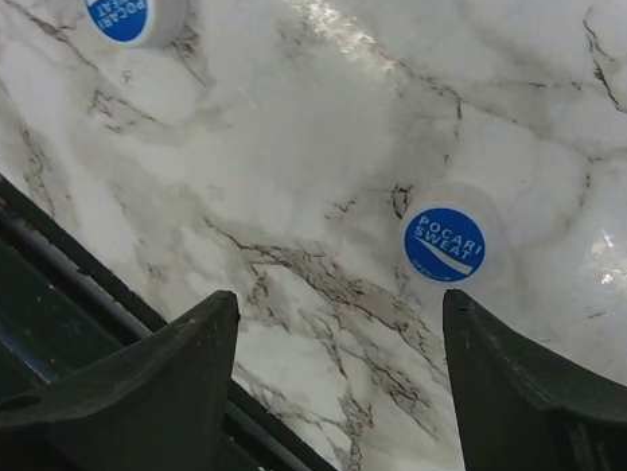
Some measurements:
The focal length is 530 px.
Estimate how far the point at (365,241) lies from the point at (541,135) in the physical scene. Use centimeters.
approx 6.8 centimeters
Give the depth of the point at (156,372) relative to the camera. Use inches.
I'd estimate 3.6 inches.
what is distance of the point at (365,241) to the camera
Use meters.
Approximately 0.184 meters.
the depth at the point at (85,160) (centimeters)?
Close to 22.2 centimeters.
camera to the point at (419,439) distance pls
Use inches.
I'd estimate 8.4 inches.
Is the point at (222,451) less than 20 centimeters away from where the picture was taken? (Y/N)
N
